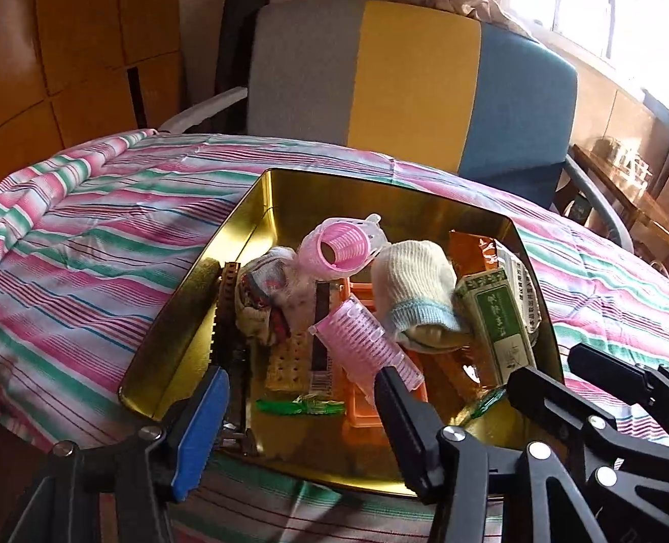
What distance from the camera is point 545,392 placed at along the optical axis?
0.10 m

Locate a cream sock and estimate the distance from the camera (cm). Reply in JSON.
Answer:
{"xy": [414, 280], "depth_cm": 17.9}

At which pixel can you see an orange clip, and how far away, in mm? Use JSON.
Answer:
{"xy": [361, 401], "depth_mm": 167}

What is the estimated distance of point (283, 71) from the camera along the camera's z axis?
88.6cm

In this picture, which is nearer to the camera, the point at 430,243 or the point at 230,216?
the point at 430,243

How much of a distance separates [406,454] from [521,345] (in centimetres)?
12.3

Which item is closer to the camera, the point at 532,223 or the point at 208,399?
the point at 208,399

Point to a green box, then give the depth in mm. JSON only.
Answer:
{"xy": [500, 325], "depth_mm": 166}

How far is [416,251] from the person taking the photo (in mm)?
195

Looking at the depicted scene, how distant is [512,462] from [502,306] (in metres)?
0.12

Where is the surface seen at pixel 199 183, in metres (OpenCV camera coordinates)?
(-0.184, -0.125, 0.391)

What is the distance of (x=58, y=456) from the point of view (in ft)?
0.15

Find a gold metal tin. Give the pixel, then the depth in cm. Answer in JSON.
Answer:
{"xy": [166, 320], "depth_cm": 17.9}

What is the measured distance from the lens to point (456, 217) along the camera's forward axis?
0.31 meters

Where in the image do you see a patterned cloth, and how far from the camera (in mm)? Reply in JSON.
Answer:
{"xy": [257, 295], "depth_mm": 182}

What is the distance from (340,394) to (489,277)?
11.7 centimetres

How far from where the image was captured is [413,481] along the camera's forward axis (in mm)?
67

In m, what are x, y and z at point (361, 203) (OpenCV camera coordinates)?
(0.029, -0.073, 0.328)

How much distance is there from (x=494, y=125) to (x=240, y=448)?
103.2cm

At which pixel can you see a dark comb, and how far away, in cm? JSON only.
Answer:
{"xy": [224, 310], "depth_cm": 21.3}

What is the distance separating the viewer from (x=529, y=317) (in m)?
0.19

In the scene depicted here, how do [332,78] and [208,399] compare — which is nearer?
[208,399]

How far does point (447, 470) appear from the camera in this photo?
6.5cm
